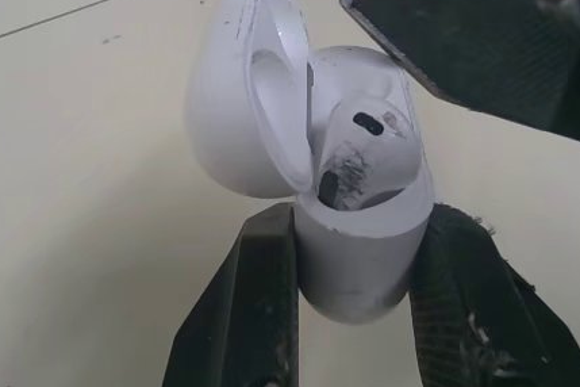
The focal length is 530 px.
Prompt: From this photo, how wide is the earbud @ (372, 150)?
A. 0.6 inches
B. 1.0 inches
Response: A. 0.6 inches

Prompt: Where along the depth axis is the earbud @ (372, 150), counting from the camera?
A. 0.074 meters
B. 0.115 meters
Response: A. 0.074 meters

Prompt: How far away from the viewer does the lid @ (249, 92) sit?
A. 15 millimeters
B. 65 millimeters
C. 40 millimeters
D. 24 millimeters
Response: B. 65 millimeters

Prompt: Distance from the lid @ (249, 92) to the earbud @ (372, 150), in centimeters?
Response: 1.9 centimeters

